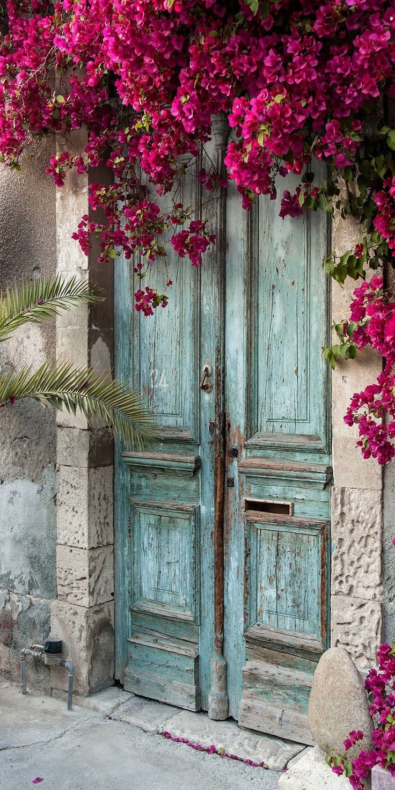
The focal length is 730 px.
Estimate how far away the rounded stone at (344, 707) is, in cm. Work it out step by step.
Endpoints: (326, 651), (343, 753)
True span: about 34.7 cm
Apparent span = sqrt((343 - 326)^2 + (753 - 651)^2) = 103 px
Depth = focal length * true span / apparent span = 730 * 34.7 / 103 = 245.9 cm
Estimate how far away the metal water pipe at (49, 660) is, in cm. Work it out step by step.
Endpoints: (22, 649), (70, 710)
True span: about 39.2 cm
Apparent span = sqrt((70 - 22)^2 + (710 - 649)^2) = 78 px
Depth = focal length * true span / apparent span = 730 * 39.2 / 78 = 366.9 cm
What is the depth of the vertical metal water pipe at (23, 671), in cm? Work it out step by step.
Endpoints: (22, 649), (23, 693)
True span: about 23.2 cm
Apparent span = sqrt((23 - 22)^2 + (693 - 649)^2) = 44 px
Depth = focal length * true span / apparent span = 730 * 23.2 / 44 = 384.9 cm
